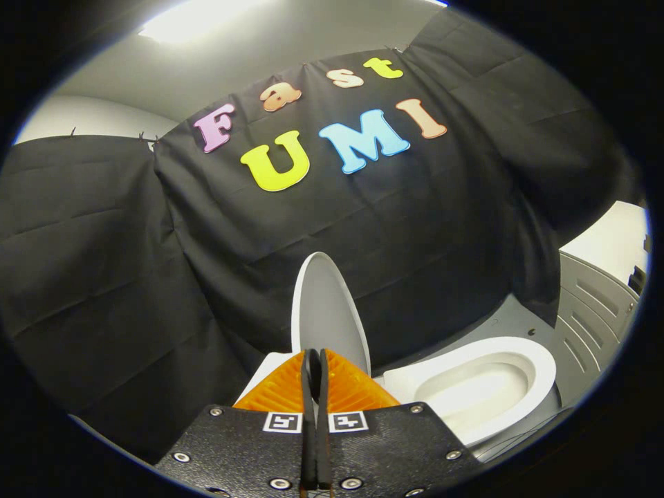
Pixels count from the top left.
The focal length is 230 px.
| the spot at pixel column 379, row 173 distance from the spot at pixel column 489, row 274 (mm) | 844 |
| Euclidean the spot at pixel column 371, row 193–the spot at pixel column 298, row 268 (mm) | 497 |
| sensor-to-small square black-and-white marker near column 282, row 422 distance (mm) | 58 |
